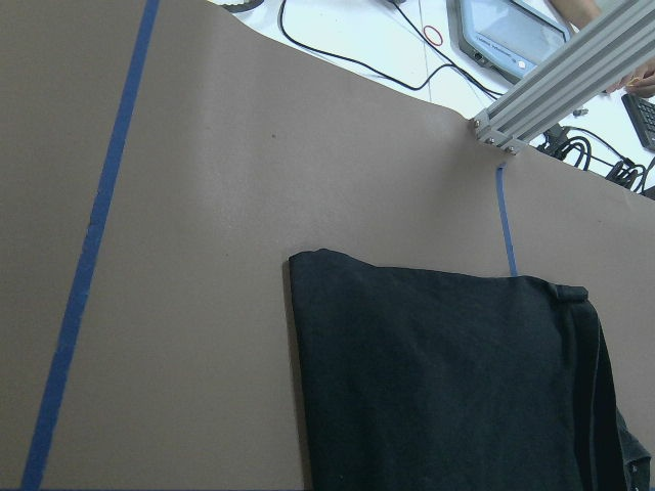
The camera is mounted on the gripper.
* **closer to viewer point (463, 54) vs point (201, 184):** Point (201, 184)
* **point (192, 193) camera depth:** 14.2 inches
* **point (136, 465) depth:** 10.9 inches
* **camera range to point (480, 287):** 18.3 inches
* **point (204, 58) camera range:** 16.4 inches
